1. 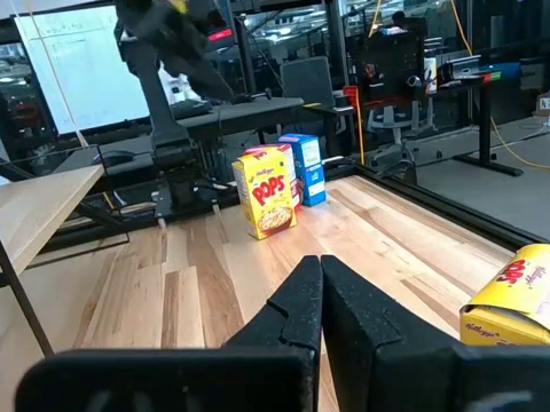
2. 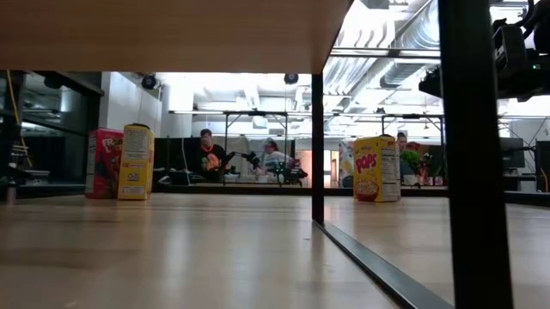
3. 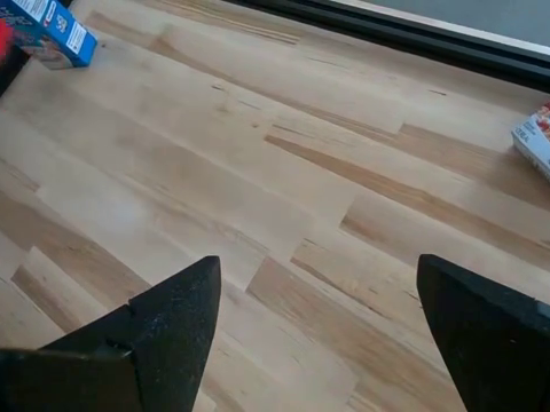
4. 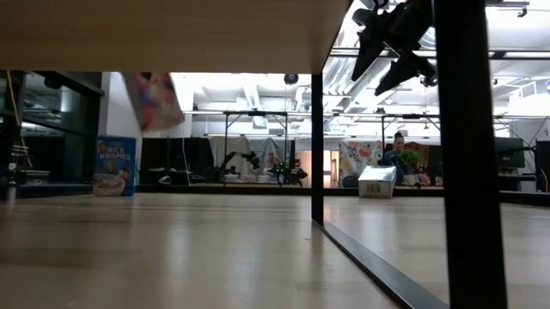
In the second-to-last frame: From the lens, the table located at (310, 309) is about 1.0ft away.
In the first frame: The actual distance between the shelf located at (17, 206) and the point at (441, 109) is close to 12.6ft.
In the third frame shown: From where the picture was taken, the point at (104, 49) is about 1.6ft away.
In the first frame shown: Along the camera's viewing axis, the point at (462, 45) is 11.4ft out.
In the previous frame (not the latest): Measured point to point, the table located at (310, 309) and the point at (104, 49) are 1.4ft apart.
